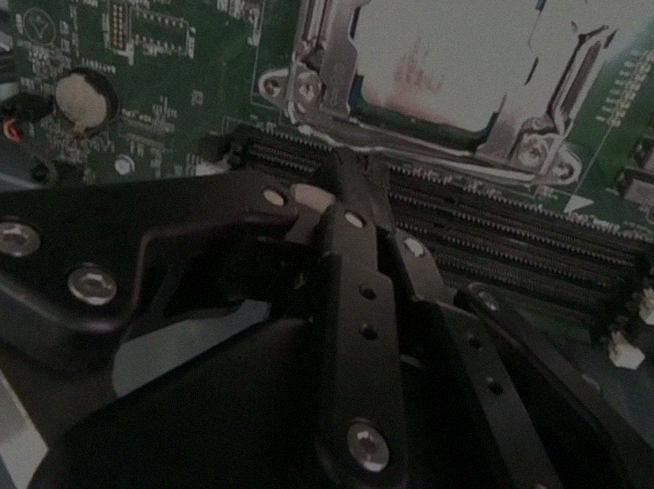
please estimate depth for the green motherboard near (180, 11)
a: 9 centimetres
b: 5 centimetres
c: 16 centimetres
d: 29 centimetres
c
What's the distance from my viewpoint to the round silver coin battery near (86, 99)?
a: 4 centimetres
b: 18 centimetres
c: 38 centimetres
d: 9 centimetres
b
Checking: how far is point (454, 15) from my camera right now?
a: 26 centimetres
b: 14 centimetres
b
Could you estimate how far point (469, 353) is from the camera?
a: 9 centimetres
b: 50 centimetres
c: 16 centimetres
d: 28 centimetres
a
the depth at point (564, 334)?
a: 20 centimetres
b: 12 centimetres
a
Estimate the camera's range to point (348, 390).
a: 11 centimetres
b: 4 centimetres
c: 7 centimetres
c
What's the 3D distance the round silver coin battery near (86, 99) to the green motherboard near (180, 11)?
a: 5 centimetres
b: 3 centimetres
a
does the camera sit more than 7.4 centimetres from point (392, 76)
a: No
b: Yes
b
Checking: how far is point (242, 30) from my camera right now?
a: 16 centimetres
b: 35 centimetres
a
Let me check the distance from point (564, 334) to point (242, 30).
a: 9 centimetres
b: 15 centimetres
b
